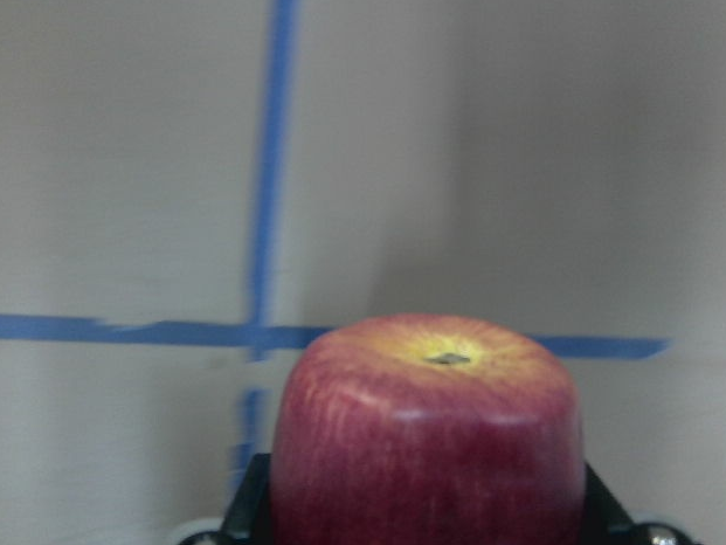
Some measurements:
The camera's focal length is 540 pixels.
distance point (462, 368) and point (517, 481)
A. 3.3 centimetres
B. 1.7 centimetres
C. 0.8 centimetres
A

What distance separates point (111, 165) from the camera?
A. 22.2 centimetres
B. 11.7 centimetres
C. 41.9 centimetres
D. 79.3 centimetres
A

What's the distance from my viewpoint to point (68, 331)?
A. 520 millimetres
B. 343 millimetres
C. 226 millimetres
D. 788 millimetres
C

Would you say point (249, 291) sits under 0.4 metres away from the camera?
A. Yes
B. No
A

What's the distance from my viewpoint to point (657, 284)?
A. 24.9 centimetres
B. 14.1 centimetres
A

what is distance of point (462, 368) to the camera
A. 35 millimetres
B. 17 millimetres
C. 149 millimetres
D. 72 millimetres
C

